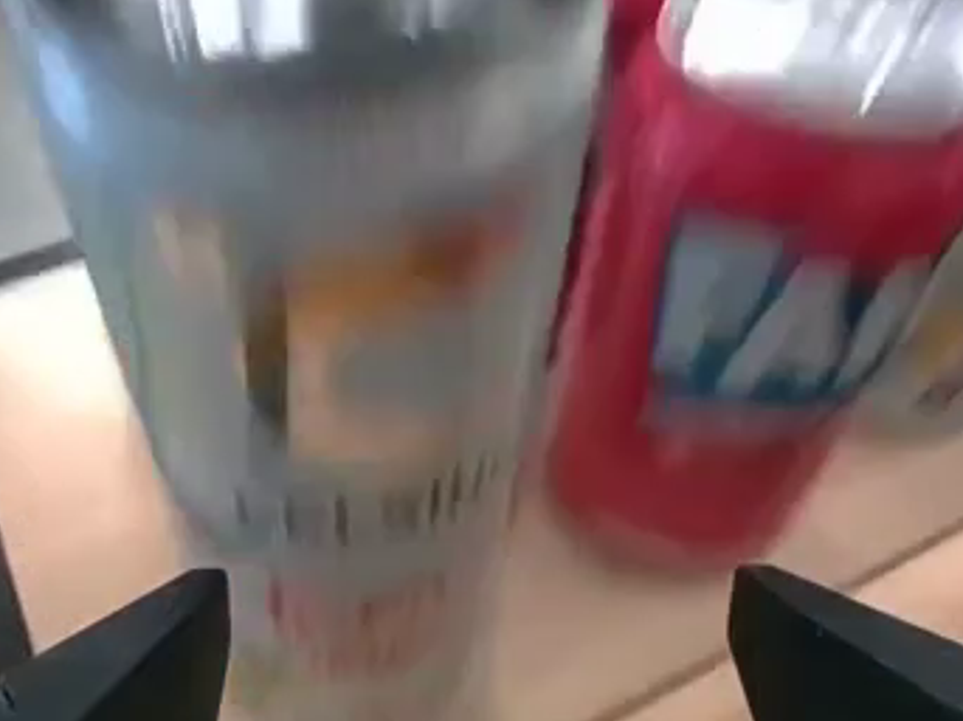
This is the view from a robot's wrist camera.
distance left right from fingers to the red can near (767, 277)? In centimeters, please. 4.7 cm right.
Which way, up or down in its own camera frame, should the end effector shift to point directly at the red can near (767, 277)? Up.
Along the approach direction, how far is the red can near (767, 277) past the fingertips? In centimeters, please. Approx. 4.8 cm.
